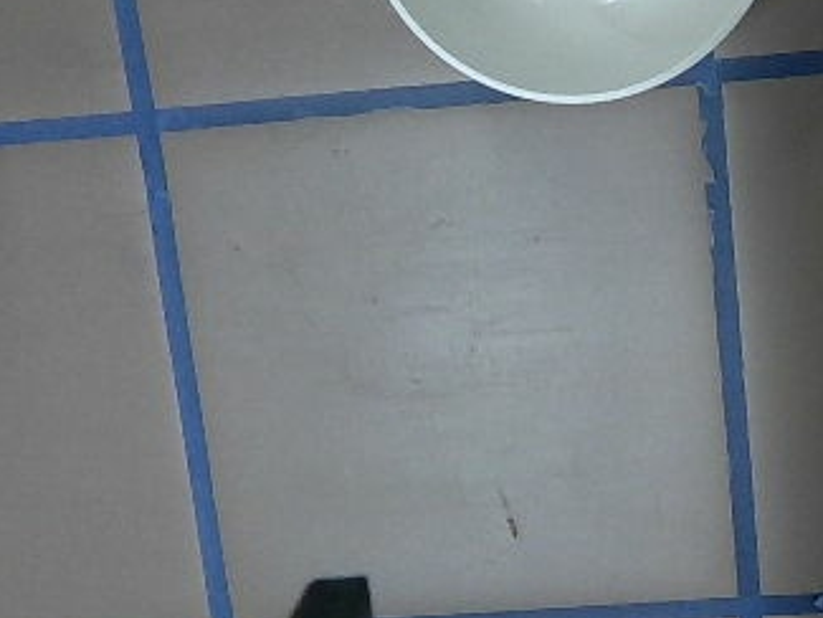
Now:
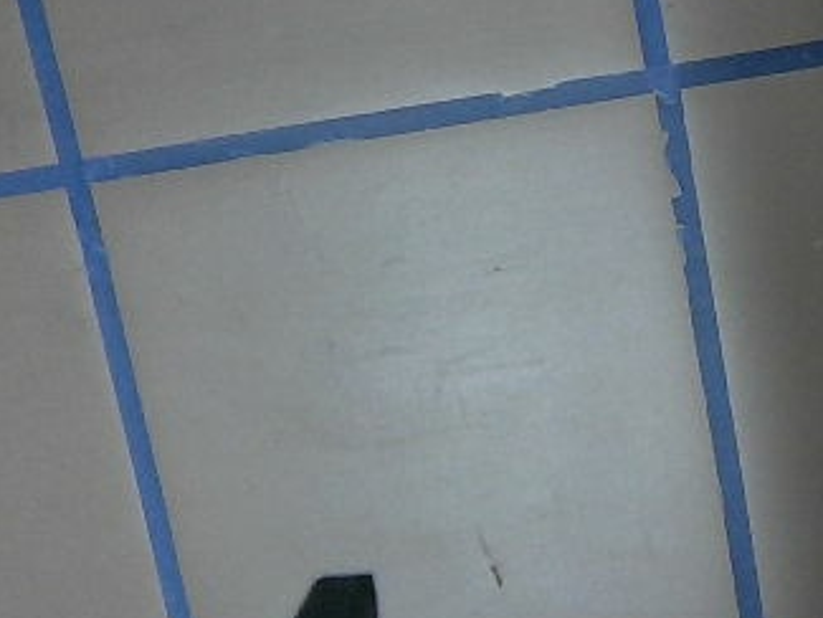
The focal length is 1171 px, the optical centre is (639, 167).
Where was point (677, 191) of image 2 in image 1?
[711, 178]
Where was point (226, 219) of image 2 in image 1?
[286, 174]
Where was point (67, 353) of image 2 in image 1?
[124, 290]
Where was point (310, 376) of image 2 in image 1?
[353, 327]
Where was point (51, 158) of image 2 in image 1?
[126, 105]
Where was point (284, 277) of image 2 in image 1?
[336, 232]
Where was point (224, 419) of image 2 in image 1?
[268, 362]
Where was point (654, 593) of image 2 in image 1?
[660, 554]
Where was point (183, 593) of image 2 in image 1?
[216, 524]
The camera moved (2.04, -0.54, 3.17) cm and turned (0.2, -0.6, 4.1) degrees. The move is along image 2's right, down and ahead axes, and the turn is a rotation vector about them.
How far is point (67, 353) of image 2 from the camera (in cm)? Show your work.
In image 1: (124, 290)
Lens distortion: small
With the camera's turn undone = (124, 290) rotated by (-0.2, 0.6, -4.1) degrees = (149, 329)
Parallax in x = 149 - 67 = 82 px
Pixels from centre = 149 - 639 = -490 px
Depth = (focal length × move right - pixels from centre × move ahead) / parallax = (1171 × 2.04 - (-490) × 3.17) / 82 = (2388.84 - (-1553.3)) / 82 = 3942.14 / 82 = 48.1 cm
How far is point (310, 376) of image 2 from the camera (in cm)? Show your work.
In image 1: (353, 327)
Lens distortion: small
With the camera's turn undone = (353, 327) rotated by (-0.2, 0.6, -4.1) degrees = (378, 350)
Parallax in x = 378 - 310 = 68 px
Pixels from centre = 378 - 639 = -261 px
Depth = (focal length × move right - pixels from centre × move ahead) / parallax = (1171 × 2.04 - (-261) × 3.17) / 68 = (2388.84 - (-827.37)) / 68 = 3216.21 / 68 = 47.3 cm
